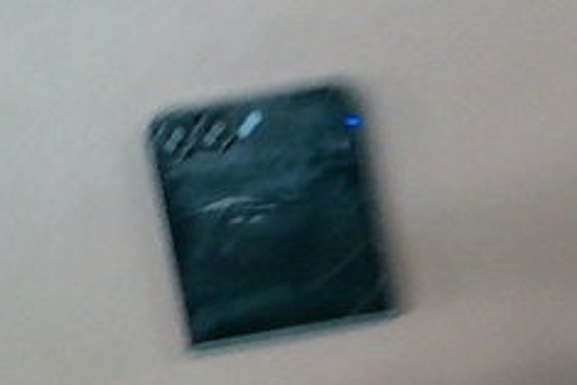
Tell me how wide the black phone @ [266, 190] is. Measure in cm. 7.1 cm
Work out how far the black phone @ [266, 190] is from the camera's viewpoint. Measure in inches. 12.9 in
